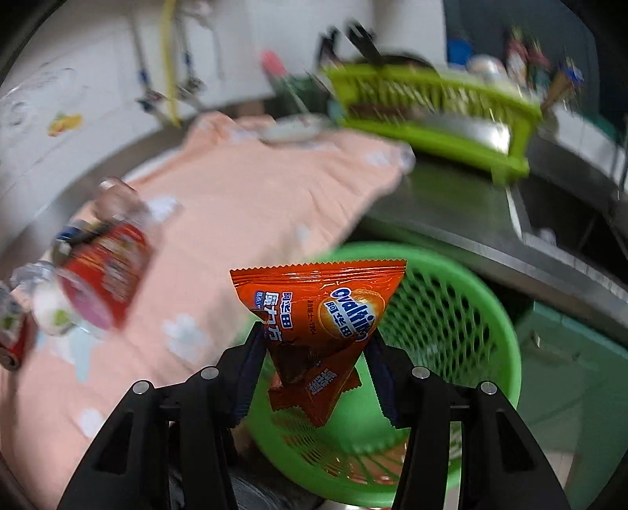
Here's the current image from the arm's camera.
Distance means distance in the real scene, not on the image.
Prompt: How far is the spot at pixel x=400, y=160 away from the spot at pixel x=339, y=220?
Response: About 15.6 centimeters

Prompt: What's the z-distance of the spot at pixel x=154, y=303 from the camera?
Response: About 20.0 centimeters

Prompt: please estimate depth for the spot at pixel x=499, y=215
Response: About 27.0 centimeters

